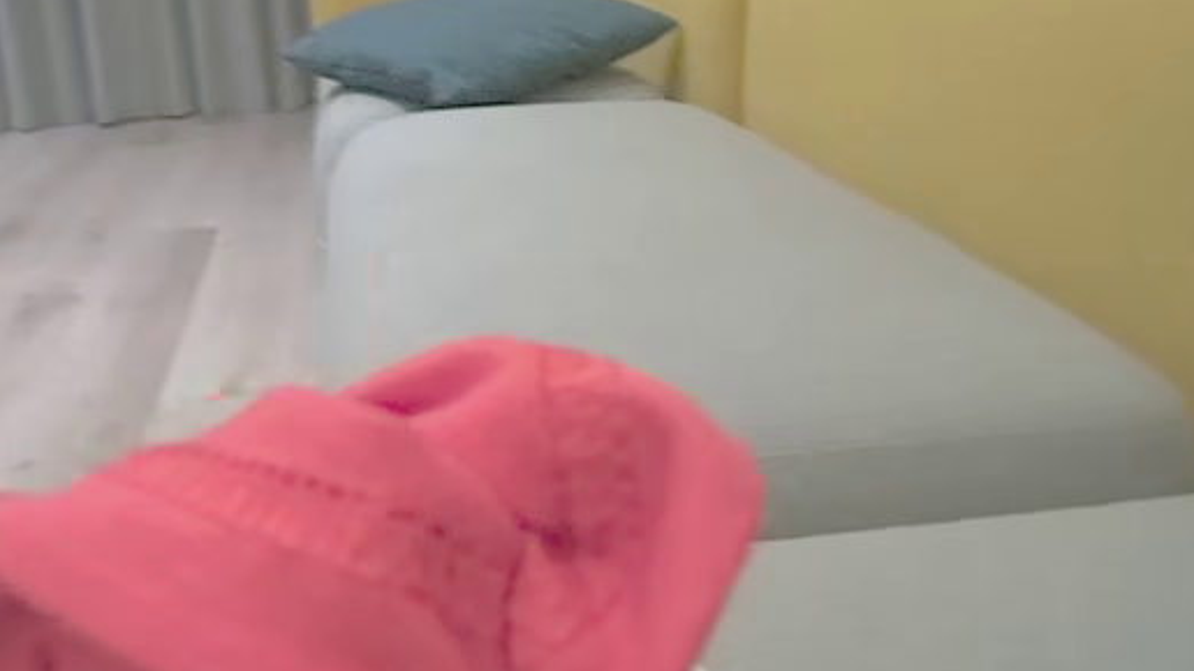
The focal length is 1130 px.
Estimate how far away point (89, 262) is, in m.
2.217
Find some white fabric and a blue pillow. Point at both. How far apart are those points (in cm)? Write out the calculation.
White fabric: at (614, 232), depth ≈ 97.3 cm
Blue pillow: at (459, 47), depth ≈ 169.6 cm
Offset across the image ≈ 41.9 cm
Depth offset = 169.6 − 97.3 = 72.3 cm
Straight-line distance = √(offset across the image² + depth offset²) = √(41.9² + 72.3²) = 83.6 cm
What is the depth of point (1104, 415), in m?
0.712
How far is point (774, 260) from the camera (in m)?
0.907
